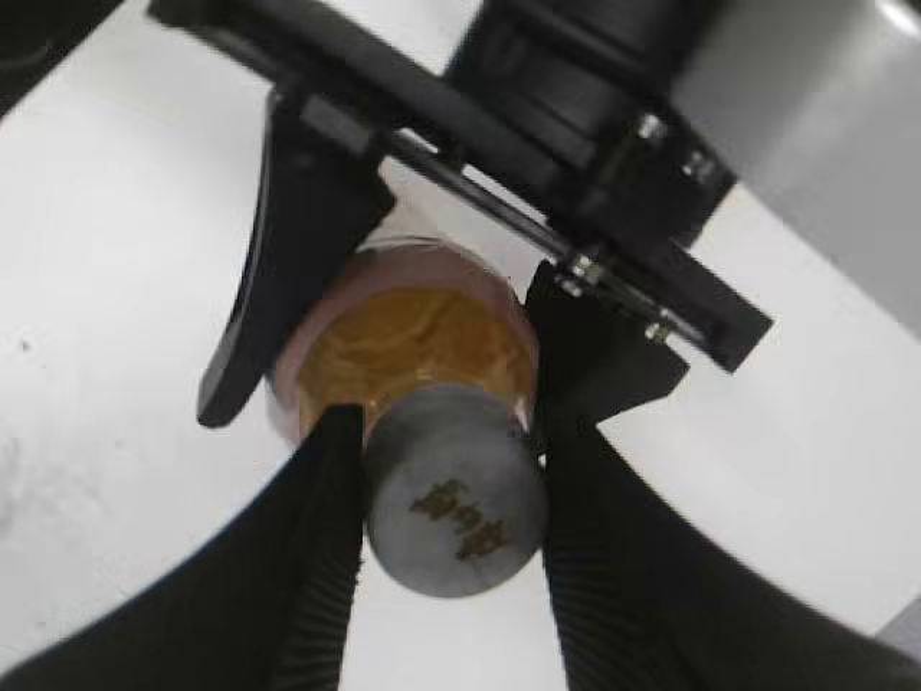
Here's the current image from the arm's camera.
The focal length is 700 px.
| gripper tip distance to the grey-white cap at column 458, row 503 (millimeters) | 19 |
